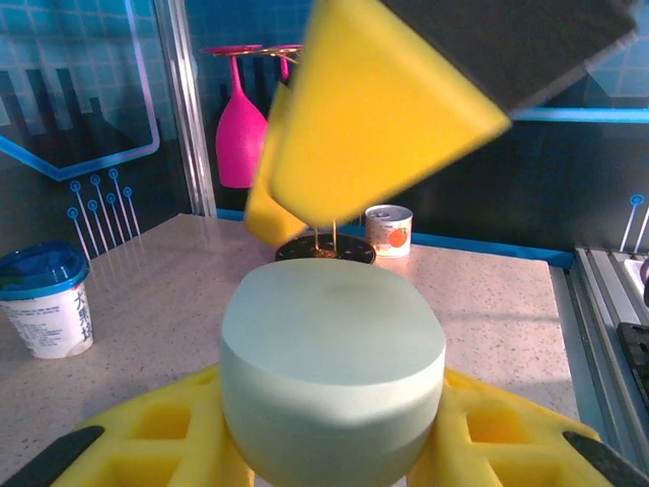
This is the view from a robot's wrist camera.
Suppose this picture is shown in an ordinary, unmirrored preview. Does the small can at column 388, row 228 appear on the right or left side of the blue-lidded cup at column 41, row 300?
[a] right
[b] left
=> a
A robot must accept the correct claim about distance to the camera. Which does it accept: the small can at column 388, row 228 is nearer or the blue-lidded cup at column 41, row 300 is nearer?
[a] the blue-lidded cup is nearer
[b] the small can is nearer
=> a
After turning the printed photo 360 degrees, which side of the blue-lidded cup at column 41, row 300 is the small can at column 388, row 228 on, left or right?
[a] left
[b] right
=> b
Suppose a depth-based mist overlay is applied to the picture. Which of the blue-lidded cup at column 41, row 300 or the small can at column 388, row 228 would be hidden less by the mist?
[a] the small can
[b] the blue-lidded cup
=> b
